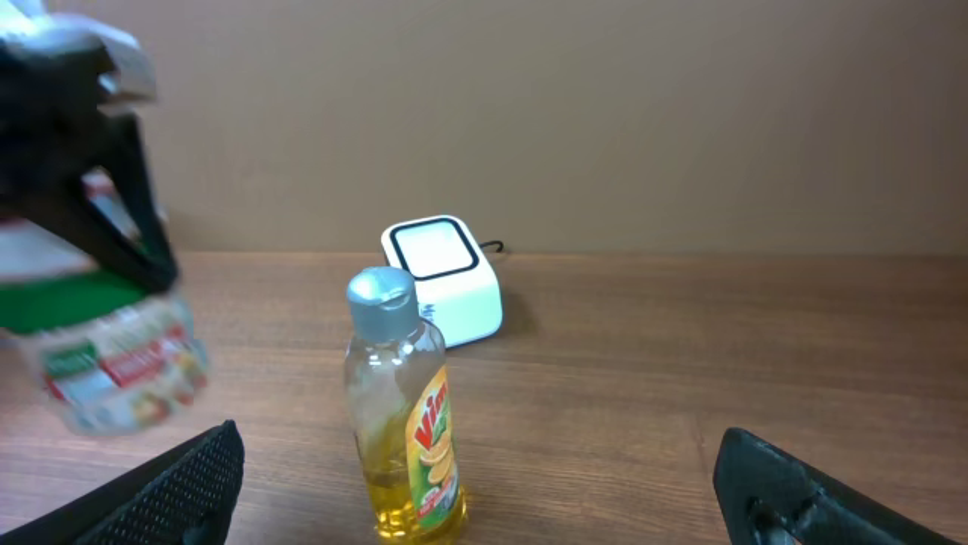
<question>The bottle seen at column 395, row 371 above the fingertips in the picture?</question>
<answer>Yes.</answer>
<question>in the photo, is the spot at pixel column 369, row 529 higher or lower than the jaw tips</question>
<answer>The spot at pixel column 369, row 529 is lower in the photo.</answer>
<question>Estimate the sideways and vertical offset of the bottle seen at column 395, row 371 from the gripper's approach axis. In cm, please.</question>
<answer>The in-plane displacement from the gripper axis to the bottle seen at column 395, row 371 amounts to 3.9 cm left and 6.5 cm down.</answer>
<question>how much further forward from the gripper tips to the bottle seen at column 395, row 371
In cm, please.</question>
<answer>For the fingertips to be even with the bottle seen at column 395, row 371, the arm must advance 11.5 cm.</answer>
